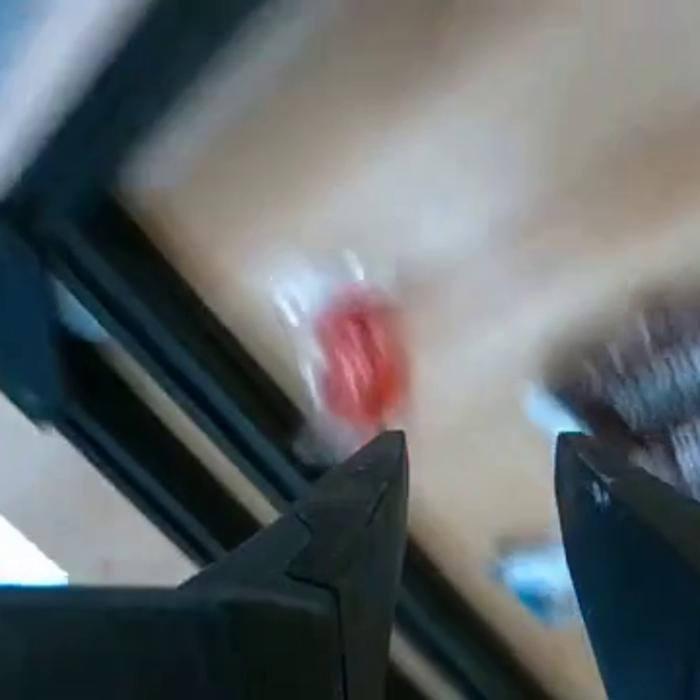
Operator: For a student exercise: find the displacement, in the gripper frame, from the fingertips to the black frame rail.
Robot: left: 118 mm, up: 26 mm, forward: 87 mm
